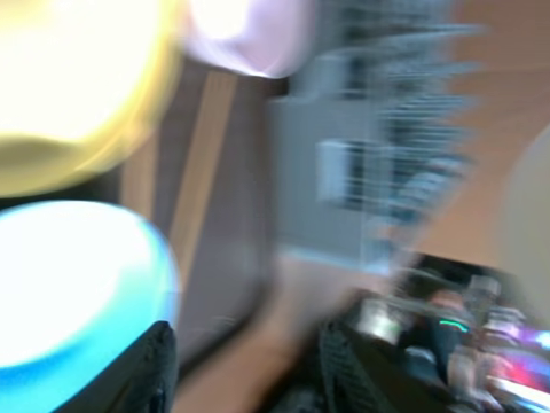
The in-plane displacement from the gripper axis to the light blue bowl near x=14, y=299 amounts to 5 in to the left and 2 in down.
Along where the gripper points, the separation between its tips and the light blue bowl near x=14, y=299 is 3 in.
